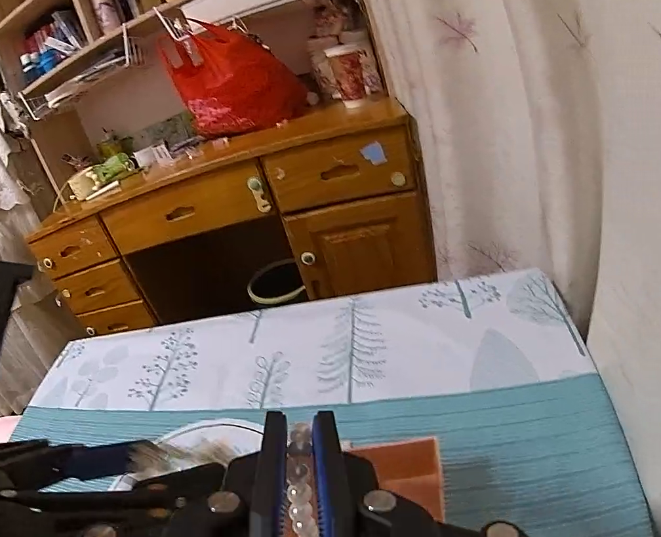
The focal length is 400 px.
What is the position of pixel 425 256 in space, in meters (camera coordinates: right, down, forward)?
(0.243, -0.035, 1.004)

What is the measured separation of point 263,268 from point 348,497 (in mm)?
1423

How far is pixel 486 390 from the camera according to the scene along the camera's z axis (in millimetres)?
293

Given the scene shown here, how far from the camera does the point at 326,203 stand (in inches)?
37.17

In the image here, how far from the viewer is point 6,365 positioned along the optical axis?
3.892 feet

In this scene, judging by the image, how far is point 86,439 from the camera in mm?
344

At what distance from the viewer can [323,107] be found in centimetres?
111.8

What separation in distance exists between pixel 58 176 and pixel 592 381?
61.56 inches

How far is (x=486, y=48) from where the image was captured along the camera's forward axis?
42.1cm

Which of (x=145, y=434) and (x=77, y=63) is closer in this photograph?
(x=145, y=434)

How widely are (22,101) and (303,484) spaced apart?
1496 mm

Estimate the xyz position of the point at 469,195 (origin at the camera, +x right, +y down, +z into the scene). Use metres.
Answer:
(0.208, -0.113, 0.573)

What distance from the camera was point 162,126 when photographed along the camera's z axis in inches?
53.54

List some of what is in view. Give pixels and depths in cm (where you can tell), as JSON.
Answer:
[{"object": "pearl bracelet", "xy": [300, 490]}, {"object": "pink tray", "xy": [401, 457], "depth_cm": 22.9}]

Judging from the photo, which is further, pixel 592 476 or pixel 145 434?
pixel 145 434

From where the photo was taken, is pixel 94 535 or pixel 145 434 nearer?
pixel 94 535

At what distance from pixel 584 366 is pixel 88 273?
1254 mm

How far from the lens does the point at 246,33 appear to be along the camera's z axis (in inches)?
36.40
